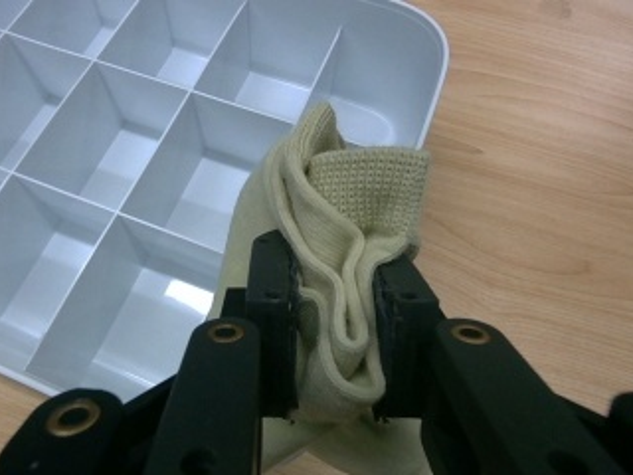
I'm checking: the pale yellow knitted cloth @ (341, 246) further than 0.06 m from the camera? Yes
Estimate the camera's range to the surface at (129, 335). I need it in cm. Estimated at 22.8 cm.
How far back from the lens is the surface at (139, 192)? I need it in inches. Roughly 8.2 in from the viewpoint.
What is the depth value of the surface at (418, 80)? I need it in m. The surface at (418, 80) sits about 0.250 m away.
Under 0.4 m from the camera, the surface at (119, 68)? Yes
